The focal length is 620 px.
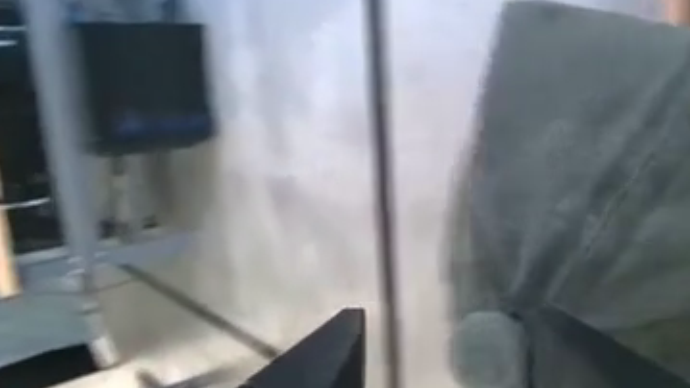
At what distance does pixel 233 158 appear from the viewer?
2.566 metres

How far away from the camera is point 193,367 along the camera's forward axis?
3321mm

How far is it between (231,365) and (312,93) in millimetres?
1495

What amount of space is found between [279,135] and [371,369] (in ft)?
2.872

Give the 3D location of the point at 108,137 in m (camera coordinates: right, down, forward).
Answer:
(-0.868, -0.206, 2.392)

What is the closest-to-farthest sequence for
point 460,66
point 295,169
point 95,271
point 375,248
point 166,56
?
point 460,66 < point 375,248 < point 295,169 < point 166,56 < point 95,271

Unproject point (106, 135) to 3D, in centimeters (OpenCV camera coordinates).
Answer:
(-87.5, -21.4, 239.3)

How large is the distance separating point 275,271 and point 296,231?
0.256 m

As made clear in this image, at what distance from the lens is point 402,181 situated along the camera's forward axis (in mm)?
1759

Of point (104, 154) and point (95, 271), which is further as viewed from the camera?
point (95, 271)

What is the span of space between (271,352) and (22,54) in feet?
4.918

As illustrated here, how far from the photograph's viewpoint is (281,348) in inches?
99.06

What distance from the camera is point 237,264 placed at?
2696 mm

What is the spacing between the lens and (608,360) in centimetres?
7.8

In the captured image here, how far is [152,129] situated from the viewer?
2479 mm

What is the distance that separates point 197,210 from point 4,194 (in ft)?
2.546

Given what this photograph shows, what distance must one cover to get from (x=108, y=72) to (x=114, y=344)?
263.4 centimetres

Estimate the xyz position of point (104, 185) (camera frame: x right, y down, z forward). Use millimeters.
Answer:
(-1078, -35, 2913)

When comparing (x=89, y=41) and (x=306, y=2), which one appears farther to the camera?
(x=89, y=41)

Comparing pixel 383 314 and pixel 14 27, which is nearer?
pixel 383 314

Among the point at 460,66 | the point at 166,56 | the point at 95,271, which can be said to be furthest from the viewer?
the point at 95,271

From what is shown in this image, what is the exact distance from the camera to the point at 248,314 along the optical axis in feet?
8.826

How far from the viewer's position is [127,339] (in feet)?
13.684
